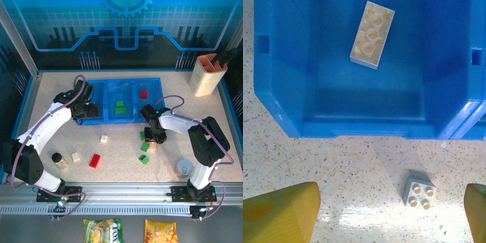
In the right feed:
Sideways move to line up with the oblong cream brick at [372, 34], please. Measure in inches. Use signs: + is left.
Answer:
0.9
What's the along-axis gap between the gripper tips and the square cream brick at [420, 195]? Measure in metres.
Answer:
0.101
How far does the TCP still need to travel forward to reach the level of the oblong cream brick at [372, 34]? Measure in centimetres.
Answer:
16.5
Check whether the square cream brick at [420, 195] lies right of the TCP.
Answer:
Yes.
